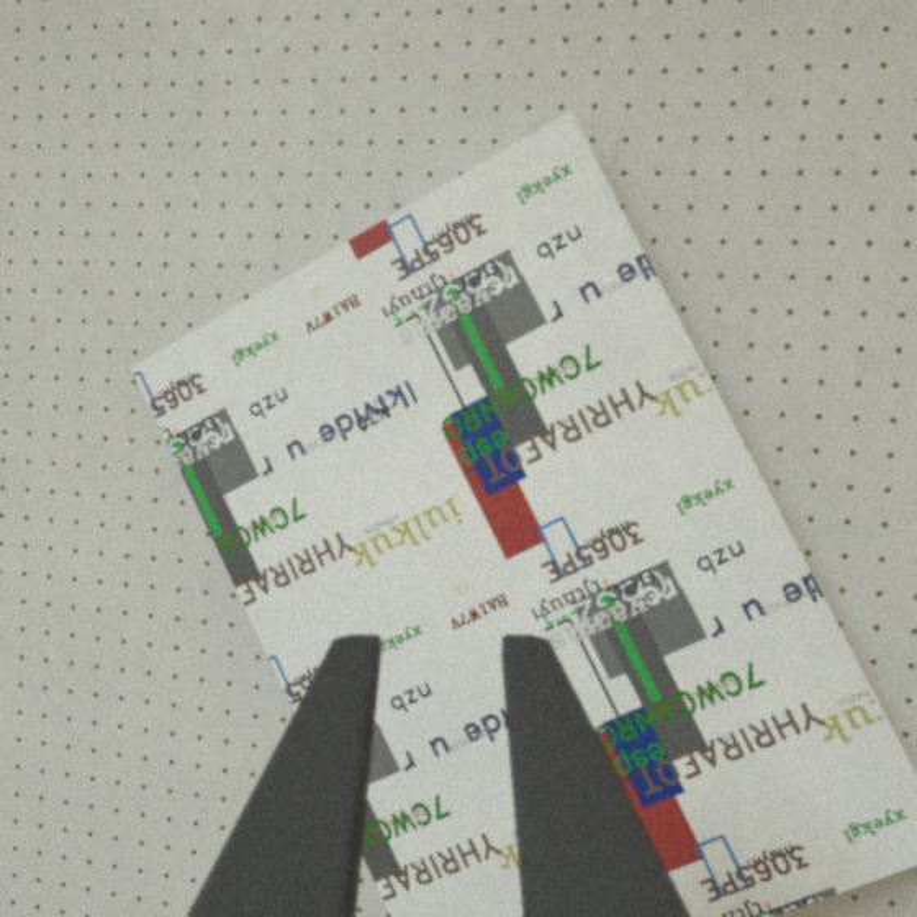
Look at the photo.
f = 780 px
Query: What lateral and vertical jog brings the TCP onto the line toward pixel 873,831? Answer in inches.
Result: Right: 4.1 inches, down: 3.5 inches.
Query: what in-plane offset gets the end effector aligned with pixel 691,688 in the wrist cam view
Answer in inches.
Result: Right: 2.5 inches, down: 2.5 inches.
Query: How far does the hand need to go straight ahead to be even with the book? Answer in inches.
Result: 3.2 inches.
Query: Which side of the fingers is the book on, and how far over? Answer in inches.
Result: Right: 1.0 inches.
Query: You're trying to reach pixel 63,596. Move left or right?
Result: Left.
